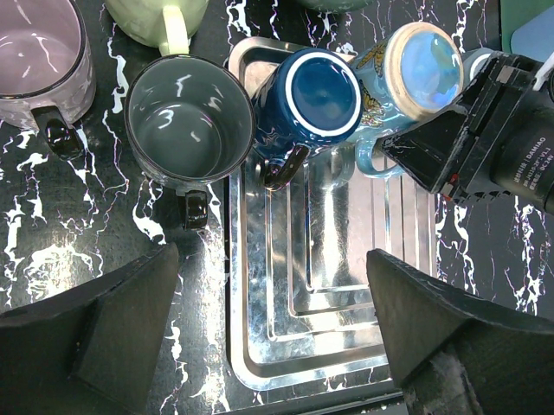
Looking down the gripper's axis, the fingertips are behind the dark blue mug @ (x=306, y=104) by 16 centimeters.
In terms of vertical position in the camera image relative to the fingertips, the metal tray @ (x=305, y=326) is further down.
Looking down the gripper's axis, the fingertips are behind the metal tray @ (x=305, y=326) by 5 centimeters.
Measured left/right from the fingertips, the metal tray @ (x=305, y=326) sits 3 centimeters right.
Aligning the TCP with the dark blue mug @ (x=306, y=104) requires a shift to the right.
